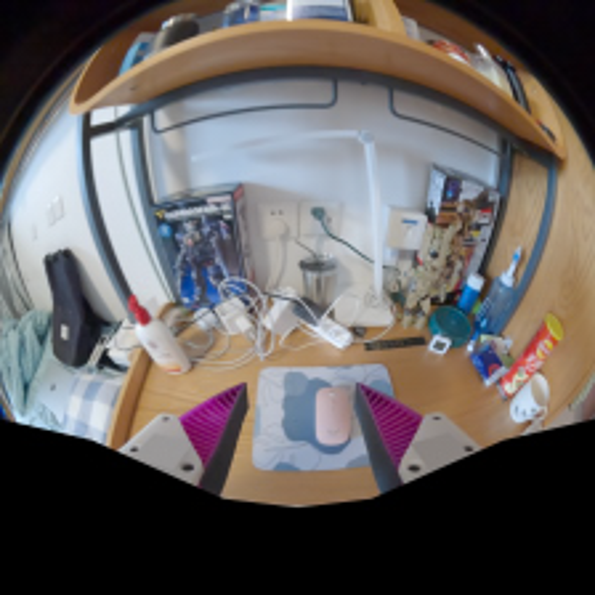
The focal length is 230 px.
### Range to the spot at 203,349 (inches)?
Estimated at 19.6 inches.

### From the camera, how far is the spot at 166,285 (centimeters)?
That's 60.3 centimeters.

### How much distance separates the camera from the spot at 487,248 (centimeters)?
The spot at 487,248 sits about 46.4 centimeters away.

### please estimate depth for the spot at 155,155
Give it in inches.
15.2 inches or so.

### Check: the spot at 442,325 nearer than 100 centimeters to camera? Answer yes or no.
Yes.

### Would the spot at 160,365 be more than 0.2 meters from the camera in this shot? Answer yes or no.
Yes.

